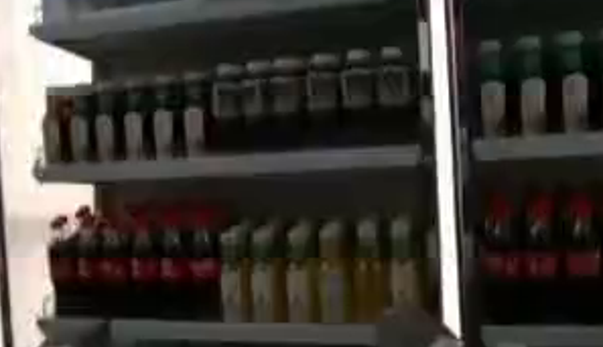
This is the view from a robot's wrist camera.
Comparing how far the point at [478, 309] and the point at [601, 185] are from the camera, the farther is the point at [601, 185].
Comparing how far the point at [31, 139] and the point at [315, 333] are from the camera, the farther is the point at [31, 139].
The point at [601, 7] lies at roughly five feet from the camera.
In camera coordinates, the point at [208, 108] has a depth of five feet.
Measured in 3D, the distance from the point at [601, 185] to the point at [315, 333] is two feet.
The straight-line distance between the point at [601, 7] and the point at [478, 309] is two feet.
